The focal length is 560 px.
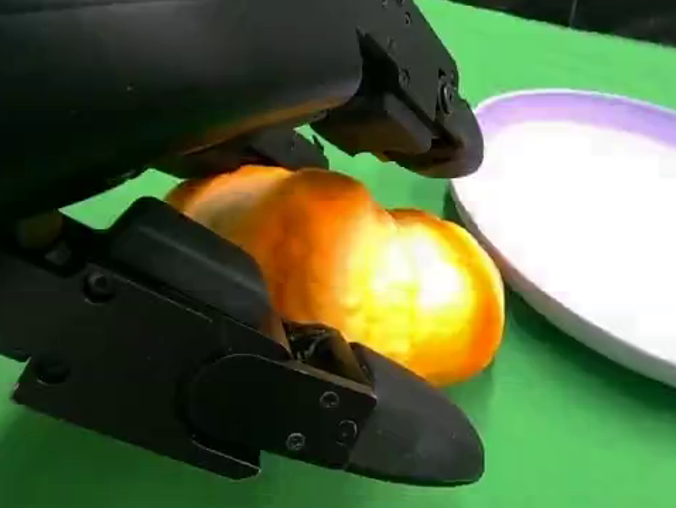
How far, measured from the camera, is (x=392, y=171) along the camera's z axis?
0.261 metres

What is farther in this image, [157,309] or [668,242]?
[668,242]

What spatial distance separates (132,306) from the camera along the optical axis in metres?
0.079

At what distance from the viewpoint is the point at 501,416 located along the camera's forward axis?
16.4 cm

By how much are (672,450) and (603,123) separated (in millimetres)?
195

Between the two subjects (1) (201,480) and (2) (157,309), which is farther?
(1) (201,480)

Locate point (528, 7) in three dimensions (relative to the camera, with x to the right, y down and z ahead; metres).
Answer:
(0.306, -0.398, 0.871)

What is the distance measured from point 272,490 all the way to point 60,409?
76 millimetres

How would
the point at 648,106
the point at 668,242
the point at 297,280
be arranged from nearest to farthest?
the point at 297,280 → the point at 668,242 → the point at 648,106

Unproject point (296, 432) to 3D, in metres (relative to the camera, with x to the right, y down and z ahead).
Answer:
(-0.006, 0.027, 0.086)

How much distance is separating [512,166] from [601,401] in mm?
128

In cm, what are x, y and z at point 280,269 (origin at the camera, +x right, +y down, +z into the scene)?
(-1.3, 0.4, 12.9)

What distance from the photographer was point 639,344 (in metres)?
0.159

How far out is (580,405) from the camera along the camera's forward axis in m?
0.170

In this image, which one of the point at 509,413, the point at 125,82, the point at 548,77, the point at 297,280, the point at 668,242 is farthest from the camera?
the point at 548,77

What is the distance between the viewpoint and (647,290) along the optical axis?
0.212 meters

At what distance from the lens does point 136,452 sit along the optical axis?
0.473 ft

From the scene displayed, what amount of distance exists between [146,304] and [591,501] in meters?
0.131

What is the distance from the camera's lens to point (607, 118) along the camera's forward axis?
298mm

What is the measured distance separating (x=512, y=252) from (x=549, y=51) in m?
0.278

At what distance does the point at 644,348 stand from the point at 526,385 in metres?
0.037

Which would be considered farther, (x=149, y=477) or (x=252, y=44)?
(x=149, y=477)

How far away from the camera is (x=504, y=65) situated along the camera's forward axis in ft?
1.270
